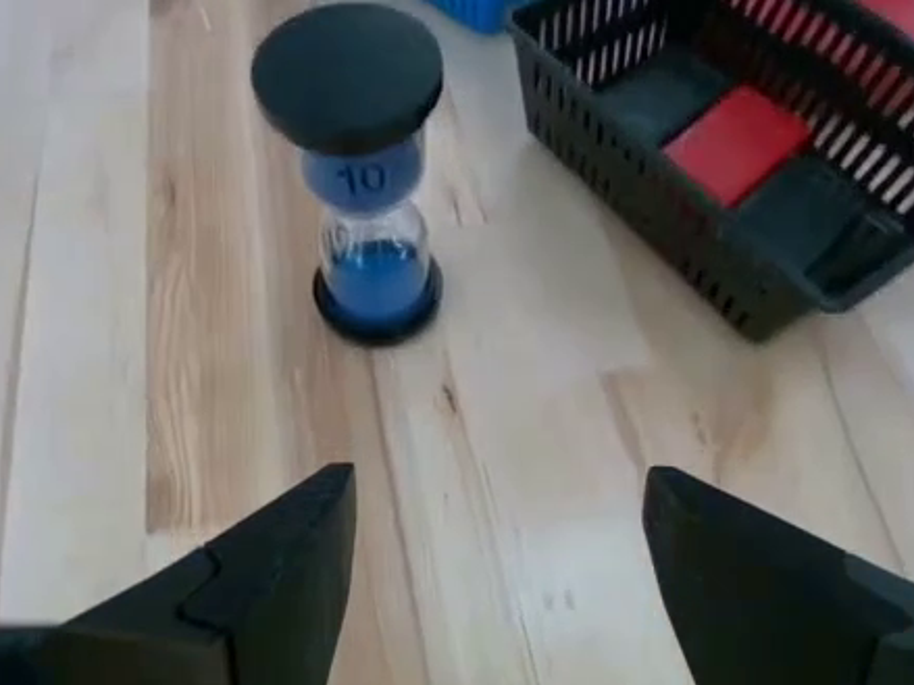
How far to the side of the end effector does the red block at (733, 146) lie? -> 10.2 cm right
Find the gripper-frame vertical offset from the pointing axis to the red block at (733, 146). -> 4.8 cm up
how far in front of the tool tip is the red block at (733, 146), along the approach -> 17.7 cm
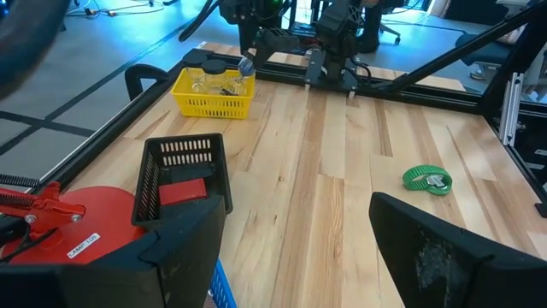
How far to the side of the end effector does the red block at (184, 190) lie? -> 13.9 cm left
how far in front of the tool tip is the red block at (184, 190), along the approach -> 25.1 cm
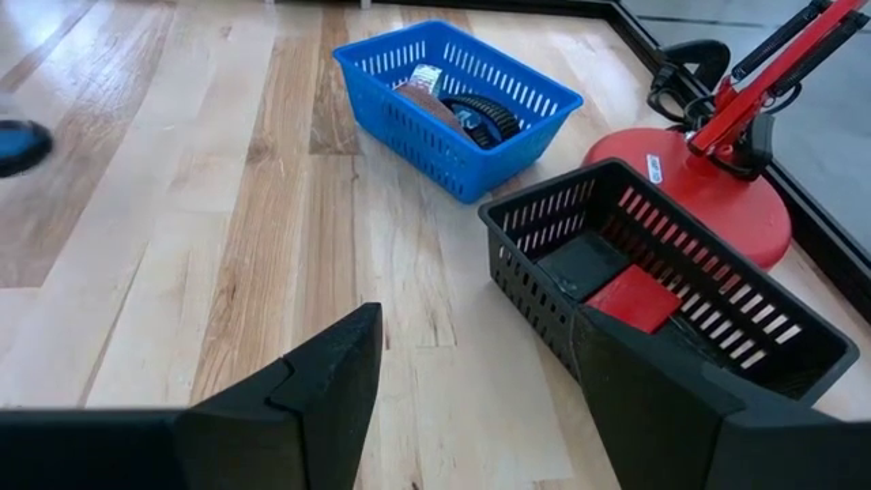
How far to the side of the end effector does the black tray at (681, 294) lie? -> 13.4 cm right
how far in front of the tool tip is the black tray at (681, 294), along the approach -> 13.9 cm
